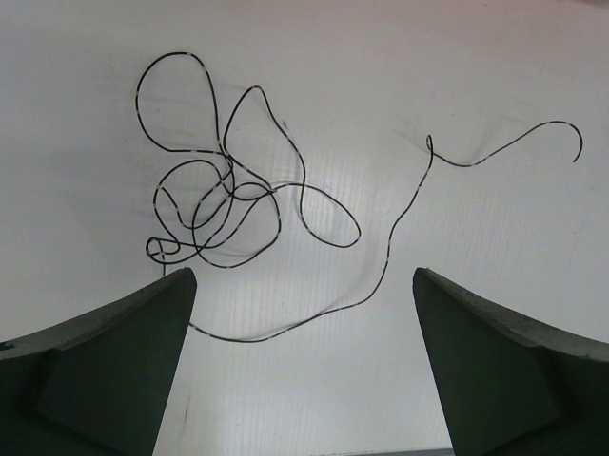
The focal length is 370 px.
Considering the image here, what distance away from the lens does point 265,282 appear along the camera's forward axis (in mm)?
280

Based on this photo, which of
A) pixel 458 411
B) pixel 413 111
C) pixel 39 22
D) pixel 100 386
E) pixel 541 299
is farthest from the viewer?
pixel 541 299

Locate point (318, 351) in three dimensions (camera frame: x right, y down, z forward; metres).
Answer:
(0.010, 0.095, 0.302)

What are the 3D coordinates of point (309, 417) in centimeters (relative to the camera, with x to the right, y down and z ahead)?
(0.3, 15.5, 31.3)

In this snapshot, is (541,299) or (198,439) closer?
(198,439)

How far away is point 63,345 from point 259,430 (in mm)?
268

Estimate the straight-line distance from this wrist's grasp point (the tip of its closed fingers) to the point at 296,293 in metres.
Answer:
0.141

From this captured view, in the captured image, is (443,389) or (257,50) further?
(257,50)

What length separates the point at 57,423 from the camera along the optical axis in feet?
0.227

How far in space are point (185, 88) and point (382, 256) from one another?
18.9 cm

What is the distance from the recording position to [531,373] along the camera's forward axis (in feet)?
0.234

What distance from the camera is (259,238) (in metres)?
0.272

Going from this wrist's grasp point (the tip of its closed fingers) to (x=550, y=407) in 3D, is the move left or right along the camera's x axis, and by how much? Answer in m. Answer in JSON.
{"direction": "right", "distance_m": 0.045}

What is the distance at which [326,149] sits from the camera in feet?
0.894

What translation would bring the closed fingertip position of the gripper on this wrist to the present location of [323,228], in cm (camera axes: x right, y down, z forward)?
(1.4, -2.1, 13.4)

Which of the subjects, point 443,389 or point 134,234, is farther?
point 134,234

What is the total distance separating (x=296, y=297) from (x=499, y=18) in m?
0.268

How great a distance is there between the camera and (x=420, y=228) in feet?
1.000

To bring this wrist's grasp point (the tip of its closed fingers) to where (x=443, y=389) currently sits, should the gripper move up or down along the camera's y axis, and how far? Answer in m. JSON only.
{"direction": "down", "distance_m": 0.033}

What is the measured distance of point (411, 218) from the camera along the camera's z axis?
30.1 cm

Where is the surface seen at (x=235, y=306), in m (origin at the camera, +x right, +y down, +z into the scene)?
(-0.053, 0.054, 0.277)

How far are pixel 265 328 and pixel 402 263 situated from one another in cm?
12.3

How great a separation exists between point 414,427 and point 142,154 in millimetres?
328

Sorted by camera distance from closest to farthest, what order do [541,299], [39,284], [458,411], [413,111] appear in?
[458,411] → [39,284] → [413,111] → [541,299]

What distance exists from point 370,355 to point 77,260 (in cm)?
23.4

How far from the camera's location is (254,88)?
9.91 inches

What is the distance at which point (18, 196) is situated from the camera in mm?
228
